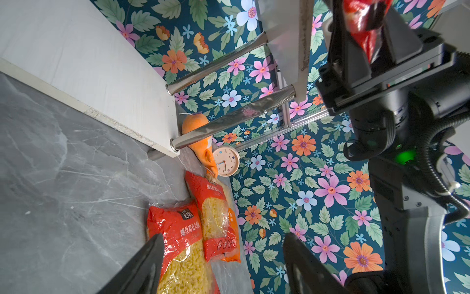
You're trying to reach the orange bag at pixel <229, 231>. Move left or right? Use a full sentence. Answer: The side of the gripper that the orange bag at pixel <229, 231> is on is the right.
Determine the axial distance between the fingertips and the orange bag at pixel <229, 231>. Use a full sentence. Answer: Only counting the approach direction, the orange bag at pixel <229, 231> is forward of the fingertip plane by 27.5 cm.
